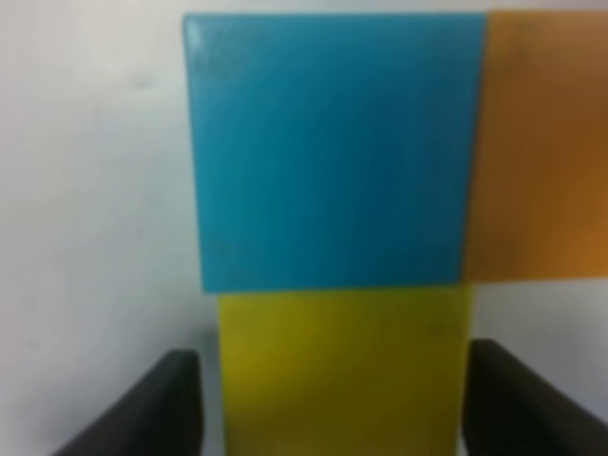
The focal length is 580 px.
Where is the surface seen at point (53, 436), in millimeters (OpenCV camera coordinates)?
(-37, 30, 86)

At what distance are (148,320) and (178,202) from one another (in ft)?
0.10

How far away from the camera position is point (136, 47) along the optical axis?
0.422 ft

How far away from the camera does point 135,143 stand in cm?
13.5

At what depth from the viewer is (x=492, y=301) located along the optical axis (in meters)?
0.15

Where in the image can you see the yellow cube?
[344, 365]

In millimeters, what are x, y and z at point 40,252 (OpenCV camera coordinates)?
(-63, 6, 138)

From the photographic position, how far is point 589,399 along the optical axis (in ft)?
0.30

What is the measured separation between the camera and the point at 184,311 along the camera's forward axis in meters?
0.14

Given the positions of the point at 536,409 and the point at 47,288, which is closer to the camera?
the point at 536,409

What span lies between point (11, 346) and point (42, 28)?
0.07 m

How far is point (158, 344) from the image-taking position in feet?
0.47

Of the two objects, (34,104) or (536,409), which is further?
(34,104)

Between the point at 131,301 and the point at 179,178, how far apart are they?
1.26 inches

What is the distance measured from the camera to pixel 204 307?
0.468ft

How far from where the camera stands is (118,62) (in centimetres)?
12.9
